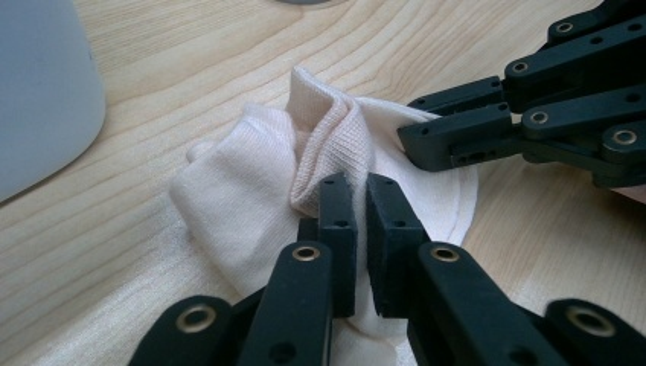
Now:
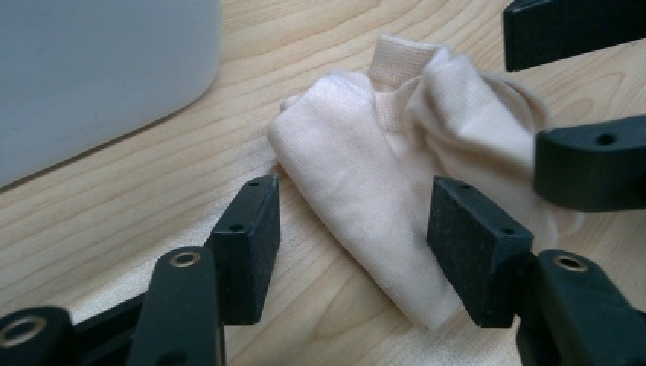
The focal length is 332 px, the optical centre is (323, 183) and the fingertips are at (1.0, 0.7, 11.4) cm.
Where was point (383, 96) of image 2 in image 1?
[303, 137]
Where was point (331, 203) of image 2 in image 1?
[248, 269]
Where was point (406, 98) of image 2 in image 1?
[316, 152]
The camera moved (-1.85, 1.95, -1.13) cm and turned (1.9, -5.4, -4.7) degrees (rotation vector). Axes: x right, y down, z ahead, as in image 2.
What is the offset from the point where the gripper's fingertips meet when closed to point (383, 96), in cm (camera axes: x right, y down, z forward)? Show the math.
Same point in image 1: (303, 137)
Lens distortion: small
Without the rotation = (303, 137) rotated by (-1.9, 5.4, 4.7) degrees = (338, 148)
Parallax in y = 148 - 96 = 52 px
Pixels from centre = 148 - 183 = -35 px
Depth = (focal length * move down - pixels from centre * move ahead) / parallax = (332 * 1.95 - (-35) * (-1.13)) / 52 = (647.4 - 39.55) / 52 = 607.85 / 52 = 11.7 cm
Right of the camera = (x - centre x) * depth / focal length = (383 - 323) * 11.7 / 332 = 2.1 cm
Down from the camera = (y - centre y) * depth / focal length = (96 - 183) * 11.7 / 332 = -3.1 cm
Offset = (right, down, depth) - fingertips = (2.1, -3.1, 11.7) - (1.0, 0.7, 11.4) = (1.1, -3.8, 0.3) cm
Between the fingers? no
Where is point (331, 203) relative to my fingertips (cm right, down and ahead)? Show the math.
Same point in image 1: (248, 269)
Lens distortion: small
Without the rotation = (248, 269) rotated by (-1.9, 5.4, 4.7) degrees = (273, 274)
Parallax in y = 274 - 203 = 71 px
Pixels from centre = 274 - 183 = 91 px
Depth = (focal length * move down - pixels from centre * move ahead) / parallax = (332 * 1.95 - 91 * (-1.13)) / 71 = (647.4 - (-102.83)) / 71 = 750.23 / 71 = 10.6 cm
Right of the camera = (x - centre x) * depth / focal length = (331 - 323) * 10.6 / 332 = 0.3 cm
Down from the camera = (y - centre y) * depth / focal length = (203 - 183) * 10.6 / 332 = 0.6 cm
Offset = (right, down, depth) - fingertips = (0.3, 0.6, 10.6) - (1.0, 0.7, 11.4) = (-0.7, -0.1, -0.8) cm
Between the fingers? yes
